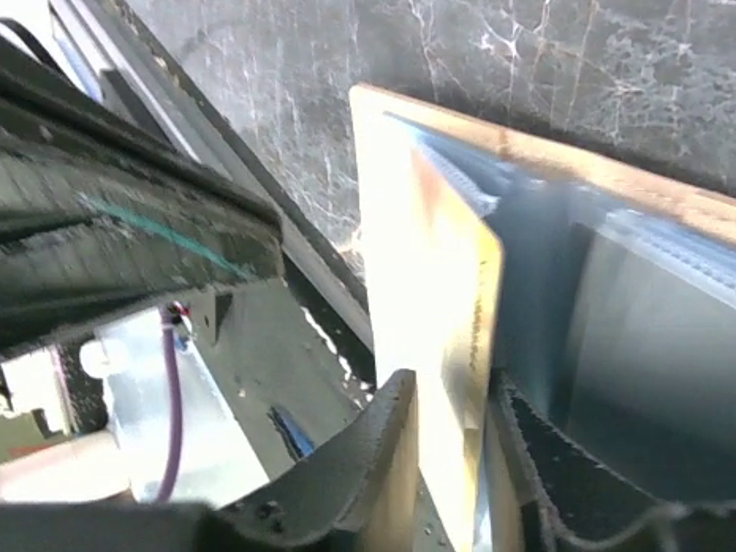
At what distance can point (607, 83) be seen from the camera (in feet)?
0.389

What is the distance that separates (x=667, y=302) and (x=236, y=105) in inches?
8.49

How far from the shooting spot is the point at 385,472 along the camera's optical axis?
0.301ft

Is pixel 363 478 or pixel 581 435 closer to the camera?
pixel 363 478

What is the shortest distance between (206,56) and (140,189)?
0.179 metres

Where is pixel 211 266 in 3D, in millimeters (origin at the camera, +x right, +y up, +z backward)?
(-34, 2, -156)

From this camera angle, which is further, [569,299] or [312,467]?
[569,299]

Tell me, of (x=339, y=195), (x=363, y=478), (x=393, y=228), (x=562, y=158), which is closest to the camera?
(x=363, y=478)

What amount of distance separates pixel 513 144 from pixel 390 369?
74 mm

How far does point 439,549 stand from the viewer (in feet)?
0.679

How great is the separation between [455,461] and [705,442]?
0.198 feet

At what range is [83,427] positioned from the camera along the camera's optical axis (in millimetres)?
887

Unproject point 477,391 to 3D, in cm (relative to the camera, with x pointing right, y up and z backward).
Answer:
(2.2, -2.3, -13.1)

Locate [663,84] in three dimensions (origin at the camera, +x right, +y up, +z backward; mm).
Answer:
(49, 32, -108)

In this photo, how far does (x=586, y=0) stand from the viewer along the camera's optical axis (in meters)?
0.119

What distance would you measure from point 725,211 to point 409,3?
97mm

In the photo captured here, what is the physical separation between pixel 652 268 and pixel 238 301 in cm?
23.9

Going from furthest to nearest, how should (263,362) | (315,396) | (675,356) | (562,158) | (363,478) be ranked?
(263,362)
(315,396)
(562,158)
(675,356)
(363,478)

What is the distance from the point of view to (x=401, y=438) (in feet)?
0.360

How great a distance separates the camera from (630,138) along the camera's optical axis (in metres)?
0.116

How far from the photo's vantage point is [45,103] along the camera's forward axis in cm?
14.2

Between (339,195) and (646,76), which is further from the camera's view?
(339,195)

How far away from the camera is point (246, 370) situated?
0.331 metres
